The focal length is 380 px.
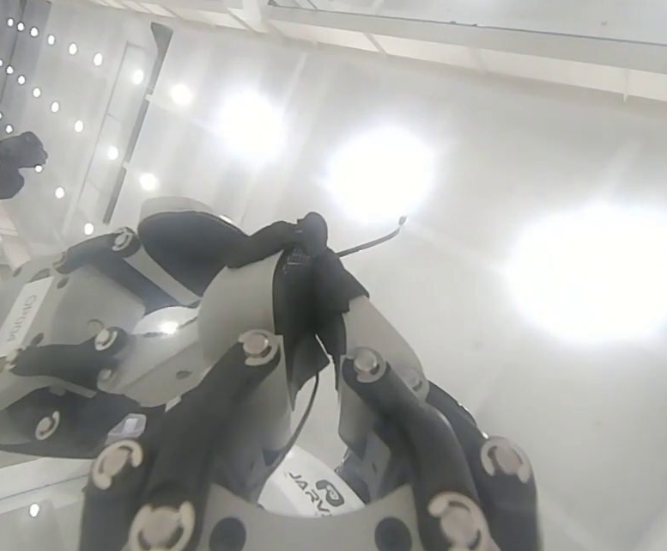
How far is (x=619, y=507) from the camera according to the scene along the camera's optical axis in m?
4.084

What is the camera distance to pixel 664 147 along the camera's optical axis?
12.193ft

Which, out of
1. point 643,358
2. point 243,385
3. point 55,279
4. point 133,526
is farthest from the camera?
point 643,358

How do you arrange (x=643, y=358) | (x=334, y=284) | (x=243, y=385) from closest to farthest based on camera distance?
(x=243, y=385) < (x=334, y=284) < (x=643, y=358)

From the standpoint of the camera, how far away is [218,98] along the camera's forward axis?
511.6 centimetres

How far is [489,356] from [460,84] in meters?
2.993

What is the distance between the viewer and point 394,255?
14.394 feet

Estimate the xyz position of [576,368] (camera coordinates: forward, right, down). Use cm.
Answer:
(408.0, 249.4, 94.7)

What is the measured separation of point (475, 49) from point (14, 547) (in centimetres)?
824.7

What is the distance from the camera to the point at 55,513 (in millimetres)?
5373

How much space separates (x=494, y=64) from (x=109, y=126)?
5323mm

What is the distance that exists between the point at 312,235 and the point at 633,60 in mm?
4637

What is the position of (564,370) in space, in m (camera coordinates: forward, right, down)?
(4.096, 2.382, 0.970)

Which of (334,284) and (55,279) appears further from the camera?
(55,279)

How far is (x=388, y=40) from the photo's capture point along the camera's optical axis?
14.220ft

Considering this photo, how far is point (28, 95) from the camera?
5929 mm

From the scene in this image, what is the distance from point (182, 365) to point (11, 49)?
27.899ft

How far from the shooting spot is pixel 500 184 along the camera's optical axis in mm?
4147

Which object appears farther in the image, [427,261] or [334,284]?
[427,261]

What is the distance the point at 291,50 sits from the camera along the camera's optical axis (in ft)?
15.960

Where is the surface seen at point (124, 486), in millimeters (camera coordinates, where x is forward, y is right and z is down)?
(65, -36, 36)

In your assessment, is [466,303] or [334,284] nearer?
[334,284]

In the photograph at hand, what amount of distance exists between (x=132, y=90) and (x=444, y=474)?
6827 mm
